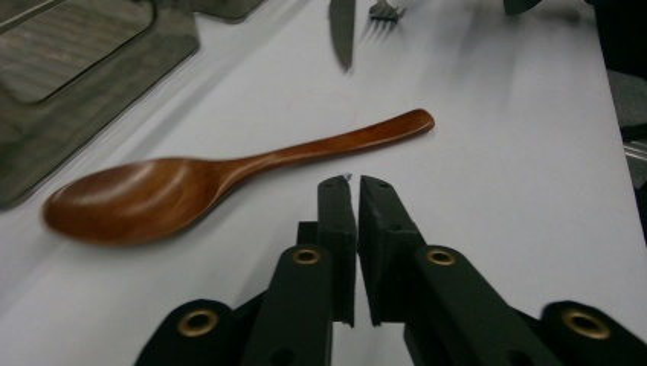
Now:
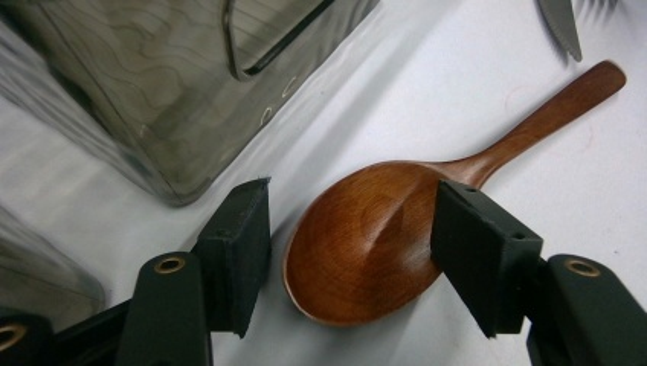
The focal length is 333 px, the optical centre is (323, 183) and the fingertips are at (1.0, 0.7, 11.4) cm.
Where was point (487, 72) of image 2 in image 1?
[279, 85]
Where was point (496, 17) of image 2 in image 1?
[295, 48]
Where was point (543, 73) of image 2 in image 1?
[326, 81]
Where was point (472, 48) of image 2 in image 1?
[270, 70]
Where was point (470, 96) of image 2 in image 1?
[261, 104]
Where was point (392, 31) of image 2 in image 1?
[208, 67]
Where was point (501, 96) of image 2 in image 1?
[286, 101]
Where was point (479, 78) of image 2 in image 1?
[272, 90]
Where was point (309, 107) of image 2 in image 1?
[126, 130]
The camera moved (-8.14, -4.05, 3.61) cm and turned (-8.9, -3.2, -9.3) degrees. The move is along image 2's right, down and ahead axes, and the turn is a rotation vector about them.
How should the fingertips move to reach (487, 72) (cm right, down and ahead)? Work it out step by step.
In image 1: (279, 85)
Lens distortion: small
With the camera's turn undone = (279, 85) rotated by (8.9, 3.2, 9.3) degrees = (317, 22)
Parallax in x = 317 − 487 = -170 px
Pixels from centre = 317 − 323 = -6 px
Depth = (focal length × move right − pixels from centre × move ahead) ÷ parallax = (333 × (-8.14) − (-6) × 3.61) ÷ (-170) = (-2710.62 − (-21.66)) ÷ (-170) = -2688.96 ÷ (-170) = 15.8 cm
Right of the camera = (x − centre x) × depth ÷ focal length = (487 − 323) × 15.8 ÷ 333 = 7.8 cm
Down from the camera = (y − centre y) × depth ÷ focal length = (72 − 183) × 15.8 ÷ 333 = -5.3 cm
Offset = (right, down, depth) − fingertips = (7.8, -5.3, 15.8) − (1.0, 0.7, 11.4) = (6.8, -6.0, 4.4) cm
Would the fingertips close on that exact spot? no
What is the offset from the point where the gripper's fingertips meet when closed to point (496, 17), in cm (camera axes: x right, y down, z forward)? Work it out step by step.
In image 1: (295, 48)
Lens distortion: small
With the camera's turn undone = (295, 48) rotated by (8.9, 3.2, 9.3) degrees = (340, -18)
Parallax in x = 340 − 496 = -156 px
Pixels from centre = 340 − 323 = 17 px
Depth = (focal length × move right − pixels from centre × move ahead) ÷ parallax = (333 × (-8.14) − 17 × 3.61) ÷ (-156) = (-2710.62 − 61.37) ÷ (-156) = -2771.99 ÷ (-156) = 17.8 cm
Right of the camera ≈ 9.4 cm
Down from the camera ≈ -9.0 cm
Offset = (right, down, depth) − fingertips = (9.4, -9.0, 17.8) − (1.0, 0.7, 11.4) = (8.4, -9.7, 6.4) cm
Would the fingertips close on that exact spot? no
